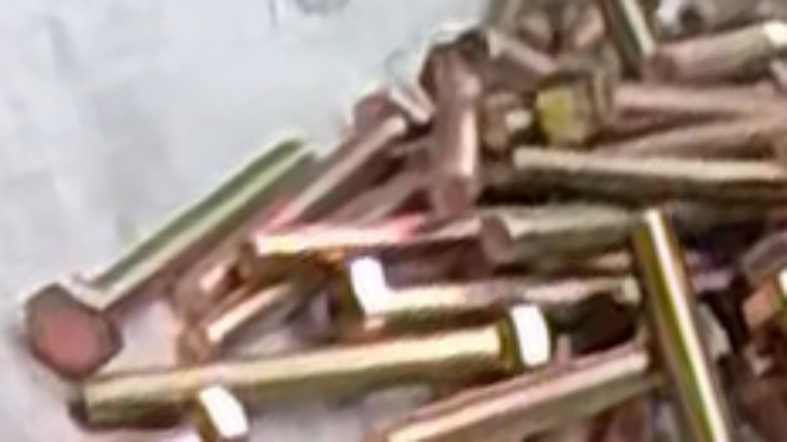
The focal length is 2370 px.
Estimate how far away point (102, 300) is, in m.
0.35
